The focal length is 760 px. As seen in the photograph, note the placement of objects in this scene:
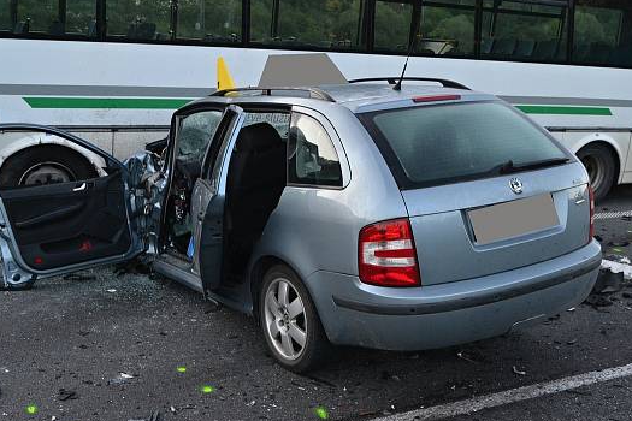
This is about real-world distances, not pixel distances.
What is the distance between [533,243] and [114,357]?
8.25ft

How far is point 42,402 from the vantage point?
397 cm

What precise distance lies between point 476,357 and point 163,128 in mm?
4581

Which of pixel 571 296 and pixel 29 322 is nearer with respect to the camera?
pixel 571 296

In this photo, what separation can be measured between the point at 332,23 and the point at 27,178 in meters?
3.77

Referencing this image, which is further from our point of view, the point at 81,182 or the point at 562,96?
the point at 562,96

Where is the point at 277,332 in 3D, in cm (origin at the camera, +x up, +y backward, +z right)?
(-70, -444, -22)

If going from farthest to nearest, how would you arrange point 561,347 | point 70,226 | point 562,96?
point 562,96 → point 70,226 → point 561,347

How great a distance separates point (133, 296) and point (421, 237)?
285cm

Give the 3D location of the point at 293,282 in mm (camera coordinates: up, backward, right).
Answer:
(-392, -4209, -126)

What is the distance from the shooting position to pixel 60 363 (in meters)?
4.48

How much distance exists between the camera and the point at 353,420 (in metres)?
3.83

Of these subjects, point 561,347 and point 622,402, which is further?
point 561,347

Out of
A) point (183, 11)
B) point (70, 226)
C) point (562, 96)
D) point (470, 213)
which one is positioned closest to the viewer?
point (470, 213)

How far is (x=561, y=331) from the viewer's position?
16.8 ft

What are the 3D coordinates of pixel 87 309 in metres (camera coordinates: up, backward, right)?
(-0.71, -5.45, -1.63)

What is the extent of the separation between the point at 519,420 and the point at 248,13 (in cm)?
573

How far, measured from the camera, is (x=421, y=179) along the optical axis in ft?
12.7

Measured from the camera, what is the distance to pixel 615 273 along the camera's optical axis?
6183 millimetres

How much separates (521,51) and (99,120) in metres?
5.39

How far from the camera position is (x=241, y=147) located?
4710 millimetres

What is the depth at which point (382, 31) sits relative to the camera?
9.05 metres

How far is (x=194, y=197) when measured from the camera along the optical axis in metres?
5.09
